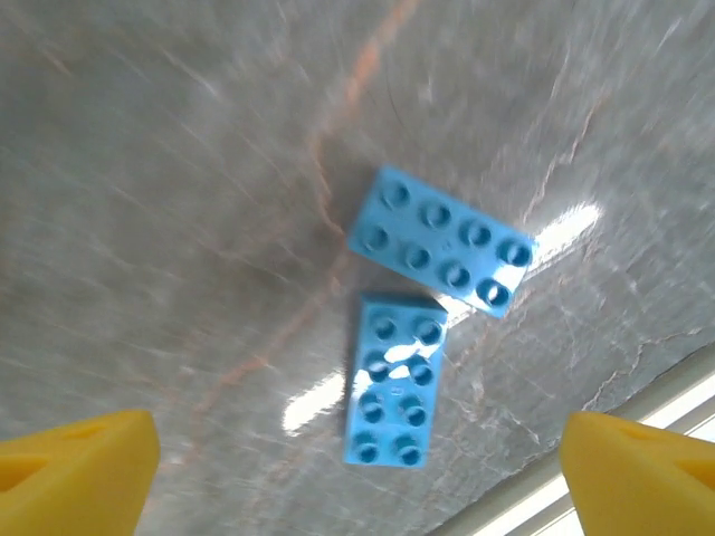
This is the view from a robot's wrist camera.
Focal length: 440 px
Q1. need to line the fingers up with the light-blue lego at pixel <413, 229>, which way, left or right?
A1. I'm going with right.

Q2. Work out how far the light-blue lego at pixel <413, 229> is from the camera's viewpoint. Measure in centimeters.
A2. 15.4 centimetres or so.

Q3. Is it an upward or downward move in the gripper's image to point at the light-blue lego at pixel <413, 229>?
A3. Up, in the camera frame.

